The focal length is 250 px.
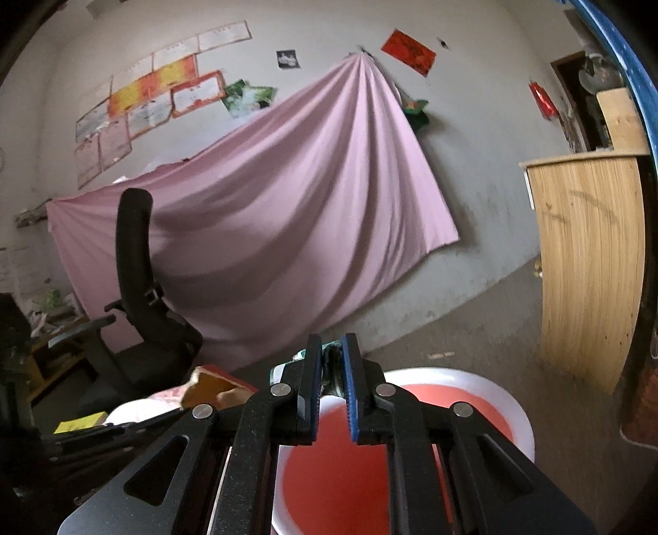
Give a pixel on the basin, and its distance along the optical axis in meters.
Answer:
(521,419), 0.164 meters

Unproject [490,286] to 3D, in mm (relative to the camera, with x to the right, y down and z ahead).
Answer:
(1044, 72, 1374)

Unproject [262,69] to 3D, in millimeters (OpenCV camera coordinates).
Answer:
(-323, -1038, 939)

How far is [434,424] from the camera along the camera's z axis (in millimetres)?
64

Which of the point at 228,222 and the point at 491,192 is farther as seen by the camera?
the point at 491,192

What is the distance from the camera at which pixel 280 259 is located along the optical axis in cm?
104.4

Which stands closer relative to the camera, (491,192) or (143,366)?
(143,366)

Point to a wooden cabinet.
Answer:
(587, 263)

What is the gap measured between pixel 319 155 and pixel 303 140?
107 millimetres

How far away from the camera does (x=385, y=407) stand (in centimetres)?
7.1

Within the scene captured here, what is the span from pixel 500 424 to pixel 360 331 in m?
1.035

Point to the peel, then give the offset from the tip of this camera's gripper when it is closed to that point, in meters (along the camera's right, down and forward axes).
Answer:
[210,387], offset (-0.078, 0.038, 0.015)

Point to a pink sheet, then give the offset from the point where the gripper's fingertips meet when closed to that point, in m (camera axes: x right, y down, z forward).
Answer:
(267,214), offset (-0.243, -0.288, 0.880)

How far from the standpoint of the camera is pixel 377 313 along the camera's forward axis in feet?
4.006

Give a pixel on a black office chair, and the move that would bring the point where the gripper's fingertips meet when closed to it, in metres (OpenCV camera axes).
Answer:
[139,296], offset (-0.513, 0.021, 0.425)

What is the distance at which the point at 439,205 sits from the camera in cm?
109.4

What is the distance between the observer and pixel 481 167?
1247 mm

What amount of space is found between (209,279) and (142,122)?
91.1 cm

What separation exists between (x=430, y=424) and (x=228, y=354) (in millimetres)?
1116

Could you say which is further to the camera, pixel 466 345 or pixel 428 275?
pixel 428 275

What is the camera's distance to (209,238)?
3.176 ft

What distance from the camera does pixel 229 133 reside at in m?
0.927
